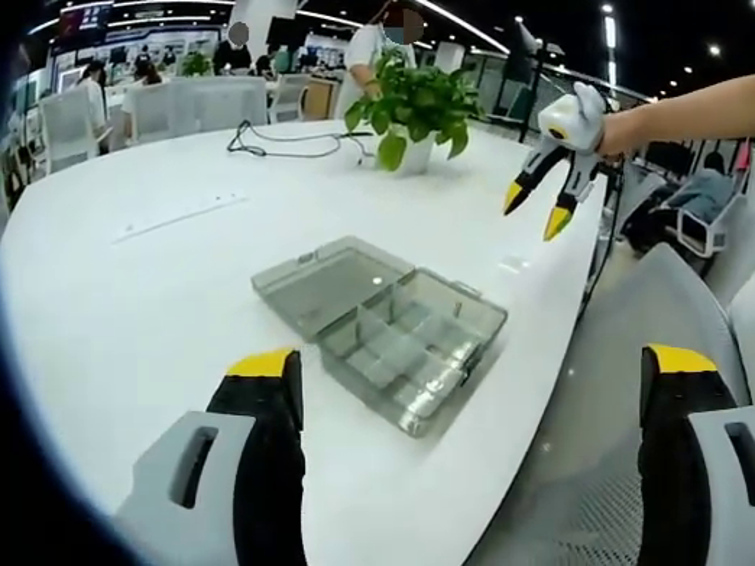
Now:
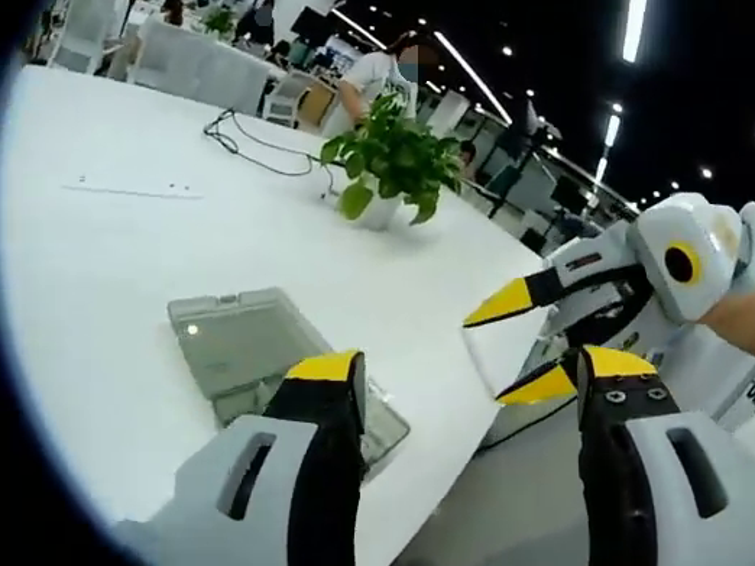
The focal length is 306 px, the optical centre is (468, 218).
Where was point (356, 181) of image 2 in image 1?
[386, 135]
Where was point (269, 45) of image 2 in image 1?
[249, 67]
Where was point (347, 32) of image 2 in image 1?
[321, 26]
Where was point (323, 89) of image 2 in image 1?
[319, 84]
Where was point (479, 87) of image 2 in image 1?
[468, 30]
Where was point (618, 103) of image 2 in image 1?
[606, 4]
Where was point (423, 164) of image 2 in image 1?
[443, 98]
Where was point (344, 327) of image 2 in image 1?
[419, 255]
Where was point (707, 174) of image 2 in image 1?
[715, 51]
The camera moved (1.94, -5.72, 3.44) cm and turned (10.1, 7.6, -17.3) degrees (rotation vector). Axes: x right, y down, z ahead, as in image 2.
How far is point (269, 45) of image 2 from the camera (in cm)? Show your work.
Match in image 1: (249, 67)
Lens distortion: too large to triangulate
Depth by eye ≈ 274.8 cm
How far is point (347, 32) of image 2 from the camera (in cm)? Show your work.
Match in image 1: (321, 26)
Lens distortion: too large to triangulate
Depth by eye ≈ 505.5 cm
